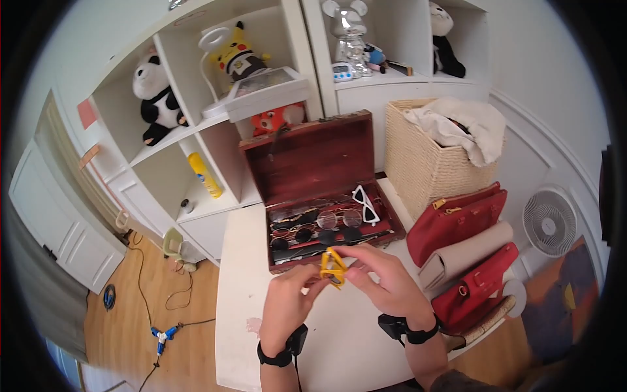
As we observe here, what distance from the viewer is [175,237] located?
125.6 cm

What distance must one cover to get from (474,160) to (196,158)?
87.2 cm

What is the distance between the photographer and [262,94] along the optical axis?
0.397 metres

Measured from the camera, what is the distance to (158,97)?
444mm

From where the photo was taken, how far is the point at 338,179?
648 millimetres

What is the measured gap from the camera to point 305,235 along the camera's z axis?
1.781 feet

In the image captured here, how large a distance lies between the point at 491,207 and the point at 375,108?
57.6 cm

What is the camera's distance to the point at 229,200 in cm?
72.0

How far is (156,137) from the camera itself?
0.513m

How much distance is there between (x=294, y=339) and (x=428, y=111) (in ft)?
1.797

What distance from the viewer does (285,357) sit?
0.240m

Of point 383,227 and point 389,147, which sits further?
point 389,147

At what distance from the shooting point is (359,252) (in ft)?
0.790

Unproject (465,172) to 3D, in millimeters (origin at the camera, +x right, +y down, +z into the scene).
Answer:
(391, -58, 391)

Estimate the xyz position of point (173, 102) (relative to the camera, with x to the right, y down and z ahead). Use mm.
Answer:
(-423, -286, 453)

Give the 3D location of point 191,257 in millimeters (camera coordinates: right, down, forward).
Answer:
(-913, 471, 1278)

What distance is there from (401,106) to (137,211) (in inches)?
65.50

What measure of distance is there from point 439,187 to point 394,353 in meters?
0.410

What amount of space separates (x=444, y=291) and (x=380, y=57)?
74.8cm
